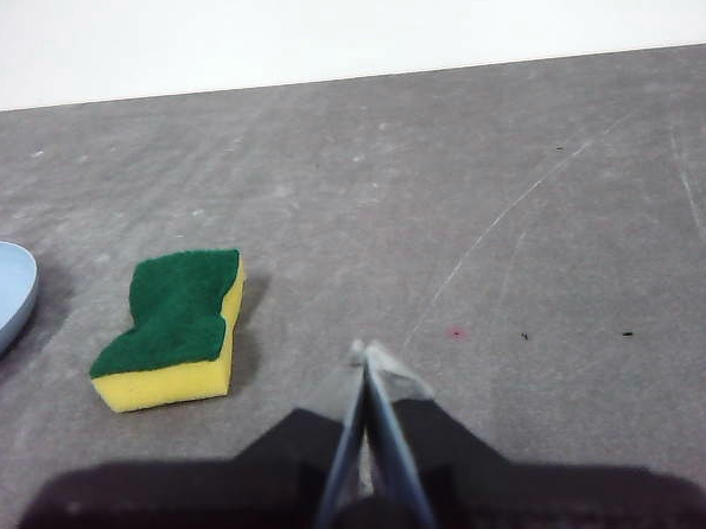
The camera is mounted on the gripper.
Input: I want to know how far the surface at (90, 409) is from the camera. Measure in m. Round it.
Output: around 0.29 m
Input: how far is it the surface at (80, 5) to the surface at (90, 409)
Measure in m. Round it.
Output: around 0.66 m
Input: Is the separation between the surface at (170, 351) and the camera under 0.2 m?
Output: no
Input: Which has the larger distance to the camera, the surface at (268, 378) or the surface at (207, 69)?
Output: the surface at (207, 69)
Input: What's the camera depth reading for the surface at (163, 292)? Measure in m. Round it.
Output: around 0.32 m
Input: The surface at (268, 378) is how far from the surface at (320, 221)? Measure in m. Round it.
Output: around 0.17 m
